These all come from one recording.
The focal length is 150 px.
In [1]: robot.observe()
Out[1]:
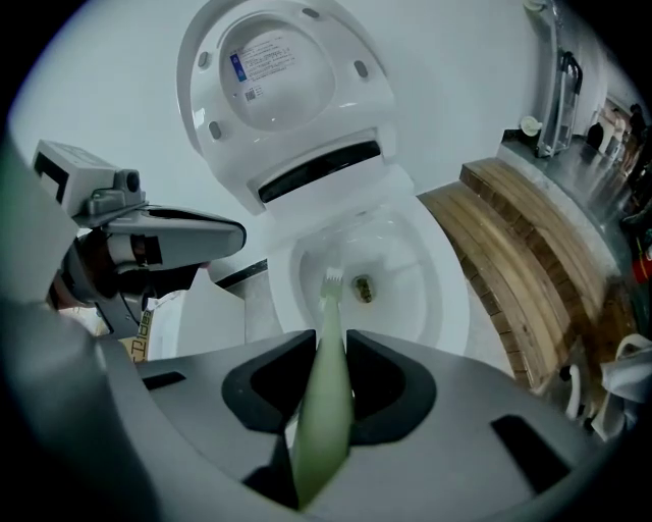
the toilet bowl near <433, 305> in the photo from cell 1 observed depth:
25 centimetres
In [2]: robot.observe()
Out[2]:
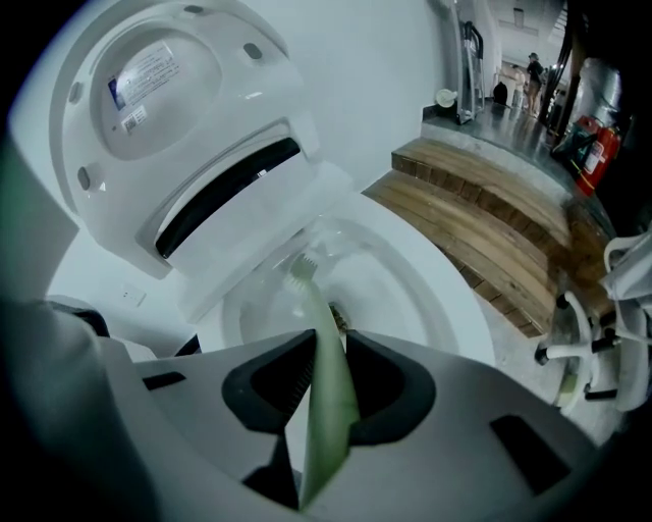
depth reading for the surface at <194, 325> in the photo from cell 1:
46 centimetres
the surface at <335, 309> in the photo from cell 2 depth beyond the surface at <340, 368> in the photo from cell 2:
36 centimetres
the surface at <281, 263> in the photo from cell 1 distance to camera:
36 centimetres
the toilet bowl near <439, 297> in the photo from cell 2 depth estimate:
16 centimetres
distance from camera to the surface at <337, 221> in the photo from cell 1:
37 centimetres
